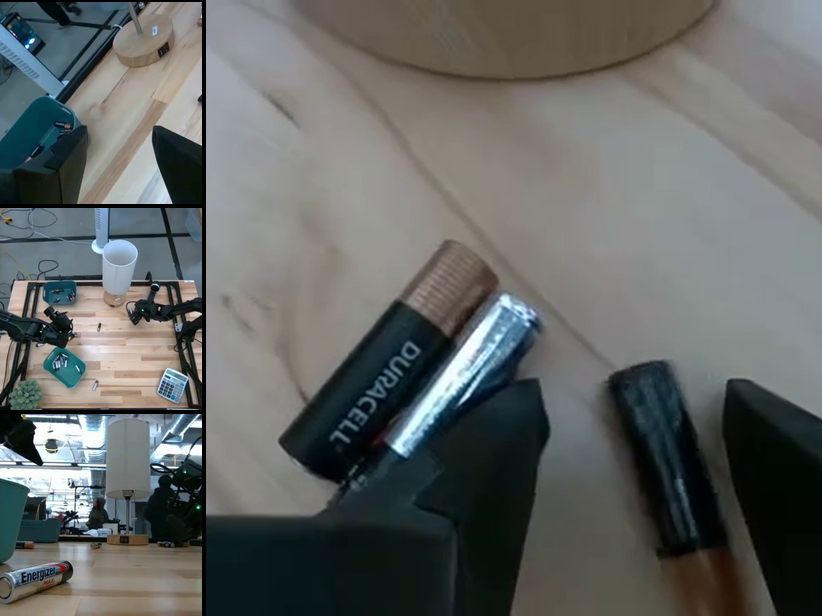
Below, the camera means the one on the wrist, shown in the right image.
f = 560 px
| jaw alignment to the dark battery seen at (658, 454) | right by 0.5 cm, down by 0.5 cm |
